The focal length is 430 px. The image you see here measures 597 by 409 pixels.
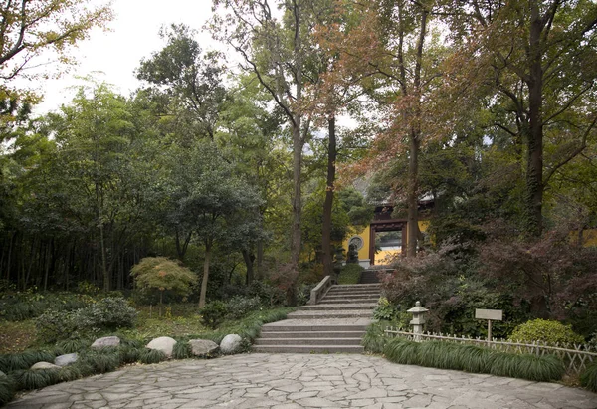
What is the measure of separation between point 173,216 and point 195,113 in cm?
596

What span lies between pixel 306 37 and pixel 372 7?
5204 mm

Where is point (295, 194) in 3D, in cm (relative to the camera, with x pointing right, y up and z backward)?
(-12, 34, -1463)

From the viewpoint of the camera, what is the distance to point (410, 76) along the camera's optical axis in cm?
1196

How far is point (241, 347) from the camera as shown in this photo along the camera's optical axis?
8.81 m

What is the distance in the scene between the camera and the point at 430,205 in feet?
62.6

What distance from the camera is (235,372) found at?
266 inches

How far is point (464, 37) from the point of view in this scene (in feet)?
30.8

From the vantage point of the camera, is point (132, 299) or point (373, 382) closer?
point (373, 382)

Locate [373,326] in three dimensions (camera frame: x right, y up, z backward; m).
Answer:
(1.59, -2.58, -9.01)

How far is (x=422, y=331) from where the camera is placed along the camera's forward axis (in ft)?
26.8

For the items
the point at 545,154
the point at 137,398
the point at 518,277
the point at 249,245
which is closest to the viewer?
the point at 137,398

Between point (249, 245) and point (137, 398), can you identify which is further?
point (249, 245)

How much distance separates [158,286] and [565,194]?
12.1m

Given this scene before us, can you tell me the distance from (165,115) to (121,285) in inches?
294

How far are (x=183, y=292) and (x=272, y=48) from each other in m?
8.03

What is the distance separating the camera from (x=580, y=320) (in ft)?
26.5

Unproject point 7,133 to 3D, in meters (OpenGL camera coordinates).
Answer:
(-8.10, 1.97, -11.88)

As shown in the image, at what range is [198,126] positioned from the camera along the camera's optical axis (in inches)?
648

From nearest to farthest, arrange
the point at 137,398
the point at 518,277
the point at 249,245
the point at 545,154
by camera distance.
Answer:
the point at 137,398
the point at 518,277
the point at 545,154
the point at 249,245

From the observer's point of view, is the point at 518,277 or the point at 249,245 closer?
the point at 518,277

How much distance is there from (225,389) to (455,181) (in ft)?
37.2

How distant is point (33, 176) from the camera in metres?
12.3
